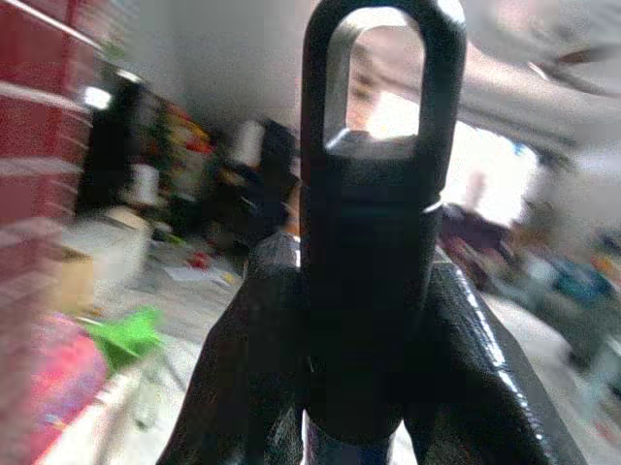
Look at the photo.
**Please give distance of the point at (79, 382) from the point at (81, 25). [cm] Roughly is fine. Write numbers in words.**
Fifty-eight centimetres

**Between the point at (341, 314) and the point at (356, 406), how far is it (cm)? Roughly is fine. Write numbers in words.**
Two centimetres

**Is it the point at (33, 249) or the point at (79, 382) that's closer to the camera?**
The point at (33, 249)

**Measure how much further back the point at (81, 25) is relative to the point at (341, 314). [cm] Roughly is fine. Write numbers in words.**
Twenty-three centimetres

